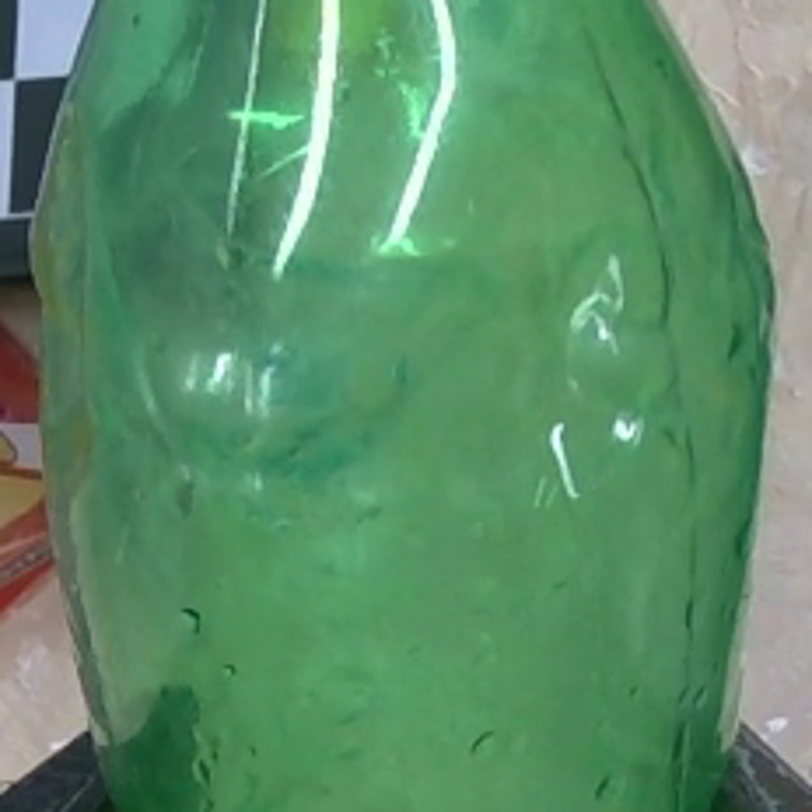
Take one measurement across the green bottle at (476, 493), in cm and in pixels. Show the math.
Actual span ≈ 5.1 cm
Edges: (54, 493), (754, 493)
Span in pixels = 754 − 54 = 700 px
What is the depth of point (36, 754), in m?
0.300
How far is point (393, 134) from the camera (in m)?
0.083
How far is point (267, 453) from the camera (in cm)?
8.5
